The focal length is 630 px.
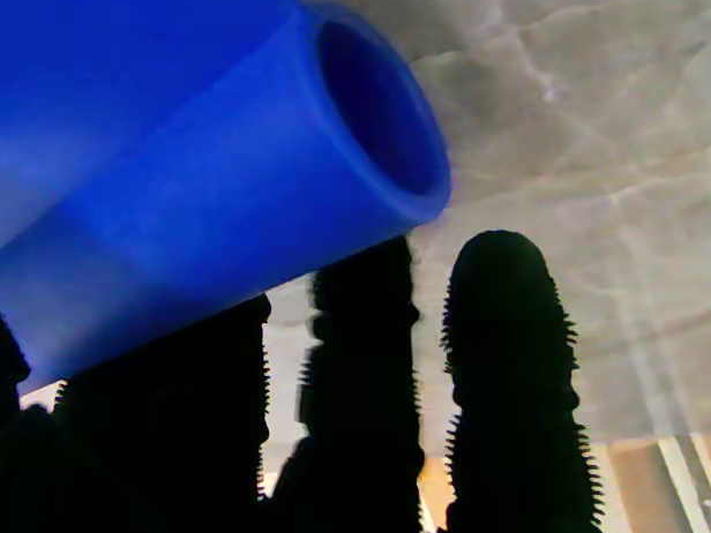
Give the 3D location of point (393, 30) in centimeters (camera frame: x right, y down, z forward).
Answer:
(0.5, -3.5, 9.6)

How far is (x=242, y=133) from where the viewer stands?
0.078 meters

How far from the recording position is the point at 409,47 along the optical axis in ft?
0.326

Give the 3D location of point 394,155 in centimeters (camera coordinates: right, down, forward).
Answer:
(0.5, -1.6, 9.0)

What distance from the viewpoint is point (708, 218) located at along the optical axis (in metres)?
0.149

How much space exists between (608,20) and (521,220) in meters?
0.051

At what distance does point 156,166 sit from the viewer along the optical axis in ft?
0.283

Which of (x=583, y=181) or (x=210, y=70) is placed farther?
(x=583, y=181)

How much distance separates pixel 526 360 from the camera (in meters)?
0.120

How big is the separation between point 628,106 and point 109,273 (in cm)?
9.1

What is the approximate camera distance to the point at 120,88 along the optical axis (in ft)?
0.263

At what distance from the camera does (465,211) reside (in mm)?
140

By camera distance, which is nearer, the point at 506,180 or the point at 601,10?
the point at 601,10

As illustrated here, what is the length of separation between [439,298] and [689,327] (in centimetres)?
7.1

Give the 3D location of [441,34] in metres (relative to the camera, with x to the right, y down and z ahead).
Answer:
(0.012, -0.035, 0.098)

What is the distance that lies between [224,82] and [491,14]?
41 millimetres

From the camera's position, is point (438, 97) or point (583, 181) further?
point (583, 181)

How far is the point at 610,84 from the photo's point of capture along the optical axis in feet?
0.366

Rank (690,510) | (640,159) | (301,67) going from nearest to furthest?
(301,67) < (640,159) < (690,510)

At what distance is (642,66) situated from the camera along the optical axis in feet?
0.357

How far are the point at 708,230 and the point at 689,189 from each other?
18mm

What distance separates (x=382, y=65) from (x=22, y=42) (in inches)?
1.92

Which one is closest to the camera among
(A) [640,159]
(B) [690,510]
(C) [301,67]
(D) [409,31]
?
(C) [301,67]
